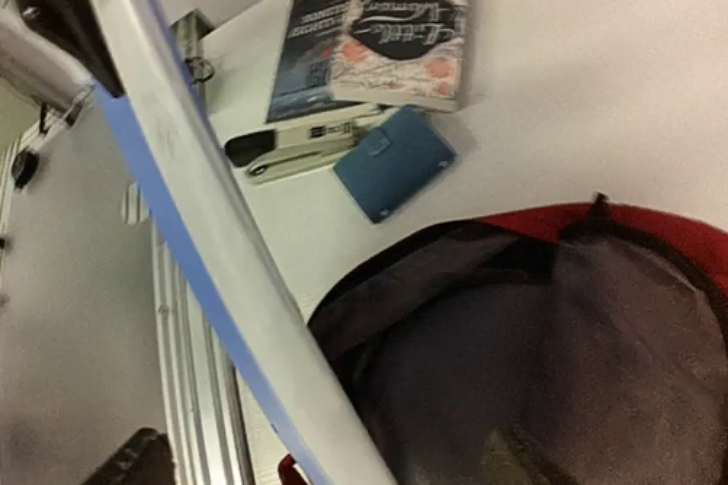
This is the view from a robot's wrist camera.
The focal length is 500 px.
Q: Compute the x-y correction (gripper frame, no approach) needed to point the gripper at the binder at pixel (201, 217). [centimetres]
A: left 3.8, then up 2.6
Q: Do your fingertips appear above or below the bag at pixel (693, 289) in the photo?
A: below
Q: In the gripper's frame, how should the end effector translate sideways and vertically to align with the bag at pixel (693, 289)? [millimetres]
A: right 249, then down 94
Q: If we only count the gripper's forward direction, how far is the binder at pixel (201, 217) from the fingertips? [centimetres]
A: 5.4
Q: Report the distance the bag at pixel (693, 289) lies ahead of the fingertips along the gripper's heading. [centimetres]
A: 16.5
